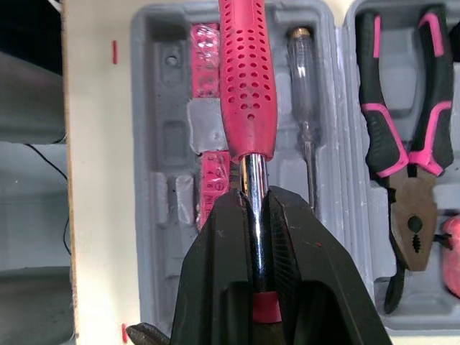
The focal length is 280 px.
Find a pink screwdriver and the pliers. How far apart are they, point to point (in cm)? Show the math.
Pink screwdriver: at (248, 91), depth ≈ 10.2 cm
Pliers: at (407, 174), depth ≈ 16.4 cm
Offset in the image plane ≈ 10.4 cm
Depth offset = 16.4 − 10.2 = 6.2 cm
Total distance = √(offset in the image plane² + depth offset²) = √(10.4² + 6.2²) = 12.1 cm
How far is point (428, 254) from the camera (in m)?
0.160
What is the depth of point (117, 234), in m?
0.176
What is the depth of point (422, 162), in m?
0.159
